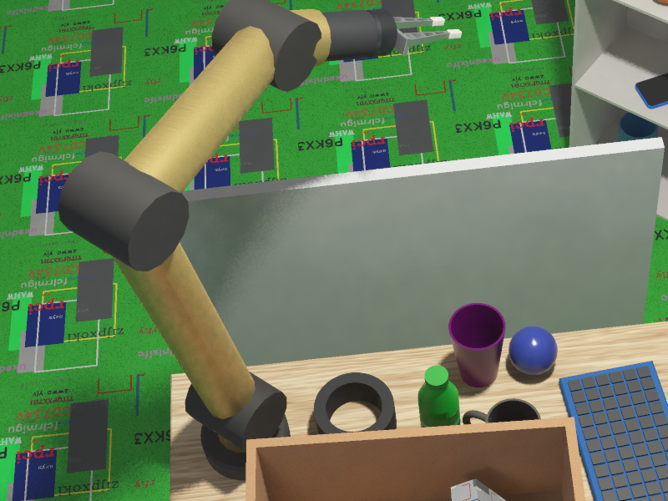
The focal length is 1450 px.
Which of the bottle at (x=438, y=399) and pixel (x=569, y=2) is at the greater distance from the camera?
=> pixel (x=569, y=2)
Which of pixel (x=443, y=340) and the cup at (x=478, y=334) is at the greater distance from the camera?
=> pixel (x=443, y=340)
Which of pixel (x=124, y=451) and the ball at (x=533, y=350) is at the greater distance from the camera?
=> pixel (x=124, y=451)
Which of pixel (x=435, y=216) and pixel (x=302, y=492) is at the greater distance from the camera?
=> pixel (x=435, y=216)
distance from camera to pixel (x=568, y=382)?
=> 2.0 m
